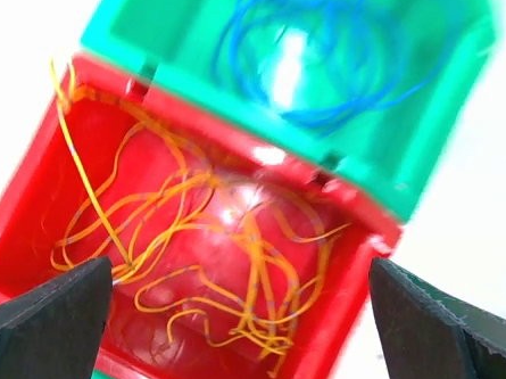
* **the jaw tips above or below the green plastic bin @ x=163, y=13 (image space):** Below
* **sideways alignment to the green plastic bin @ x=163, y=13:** Left 43 millimeters
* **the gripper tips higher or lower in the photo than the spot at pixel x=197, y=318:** Higher
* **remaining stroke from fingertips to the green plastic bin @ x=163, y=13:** 145 millimeters
